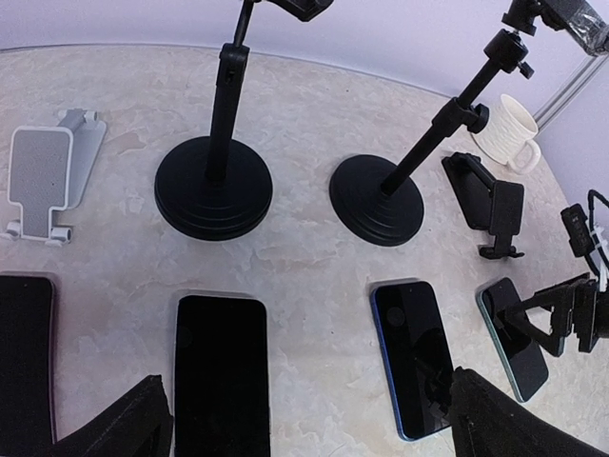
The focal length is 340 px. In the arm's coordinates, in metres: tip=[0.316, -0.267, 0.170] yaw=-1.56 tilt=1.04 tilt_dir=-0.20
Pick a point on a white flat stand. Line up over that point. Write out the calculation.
White flat stand: at (43, 176)
Going straight down, the gripper lands at: (241, 405)
Offset right in the picture ≈ -0.186 m
Offset up in the picture ≈ 0.148 m
Picture right, in the arm's axes = (cos(yaw), sin(yaw)) = (cos(-1.56), sin(-1.56)) = (0.011, -1.000)
Picture up, in the arm's axes = (-sin(yaw), cos(yaw)) = (1.000, 0.011)
Move = offset right · picture right + offset up · picture up = -0.186 · (0.011, -1.000) + 0.148 · (1.000, 0.011) = (0.146, 0.188) m
Goal = tip + move = (0.316, -0.267) + (0.146, 0.188) = (0.462, -0.079) m
Distance to move = √(0.146² + 0.188²) = 0.238 m
Lined up already (within 0.02 m)? 0.238 ≥ 0.02, so no
